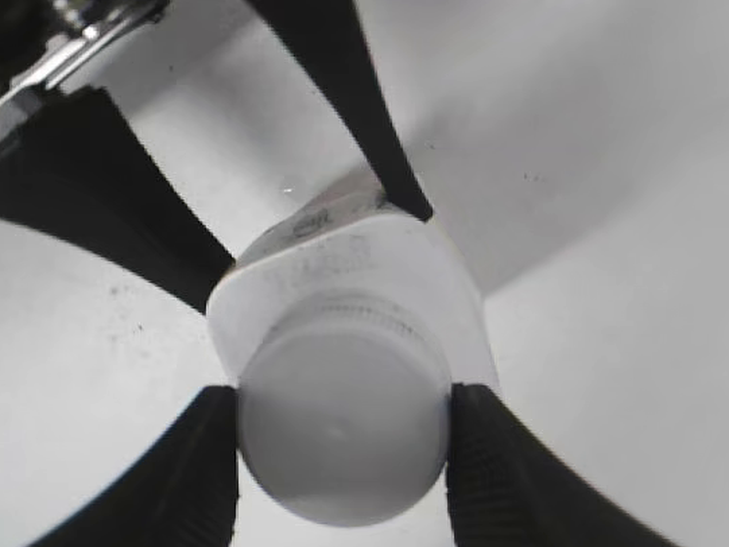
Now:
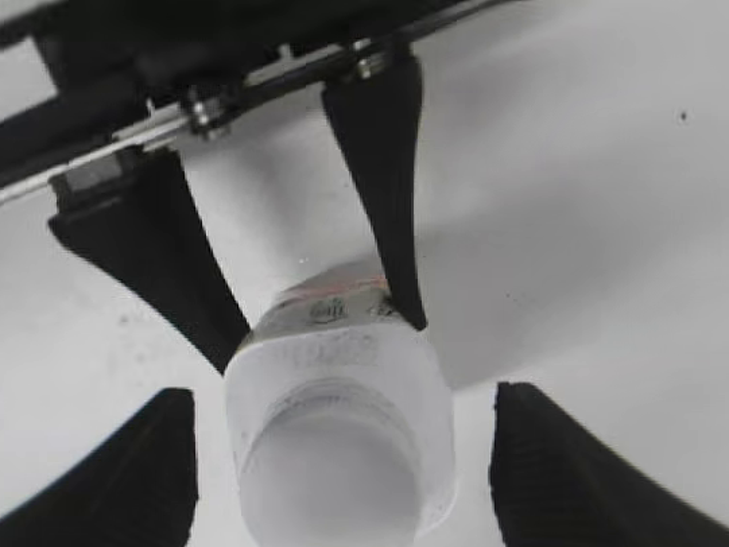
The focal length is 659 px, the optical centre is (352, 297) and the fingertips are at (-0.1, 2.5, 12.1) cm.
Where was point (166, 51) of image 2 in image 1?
out of view
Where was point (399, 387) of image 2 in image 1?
[405, 286]
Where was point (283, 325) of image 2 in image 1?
[262, 248]
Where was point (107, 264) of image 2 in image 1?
[37, 223]
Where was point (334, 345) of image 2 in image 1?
[320, 255]
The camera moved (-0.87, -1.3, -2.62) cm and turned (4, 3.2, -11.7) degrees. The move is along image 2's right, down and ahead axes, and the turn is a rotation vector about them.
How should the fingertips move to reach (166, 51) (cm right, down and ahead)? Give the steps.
Match in image 1: out of view, so can't triangulate
Depth by eye ≈ 12.8 cm
Right of the camera = (x - centre x) × depth / focal length = (166 - 352) × 12.8 / 659 = -3.6 cm
Down from the camera = (y - centre y) × depth / focal length = (51 - 297) × 12.8 / 659 = -4.8 cm
From the fingertips = (right, down, depth) - fingertips = (-3.6, -4.8, 12.8) - (-0.1, 2.5, 12.1) = (-3.5, -7.3, 0.7) cm
Between the fingers? no
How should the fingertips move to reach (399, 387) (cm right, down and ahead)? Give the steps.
Match in image 1: (405, 286)
Lens distortion: small
With the camera's turn undone = (405, 286) rotated by (-4, -3.2, 11.7) degrees = (365, 339)
Shift in y = 339 - 387 = -48 px
Pixels from centre = 339 - 297 = 42 px
Depth = (focal length × move down - pixels from centre × move ahead) / shift = (659 × (-1.3) - 42 × (-2.62)) / (-48) = (-856.7 - (-110.04)) / (-48) = -746.66 / (-48) = 15.6 cm
Right of the camera = (x - centre x) × depth / focal length = (399 - 352) × 15.6 / 659 = 1.1 cm
Down from the camera = (y - centre y) × depth / focal length = (387 - 297) × 15.6 / 659 = 2.1 cm
From the fingertips = (right, down, depth) - fingertips = (1.1, 2.1, 15.6) - (-0.1, 2.5, 12.1) = (1.2, -0.4, 3.5) cm
Between the fingers? no
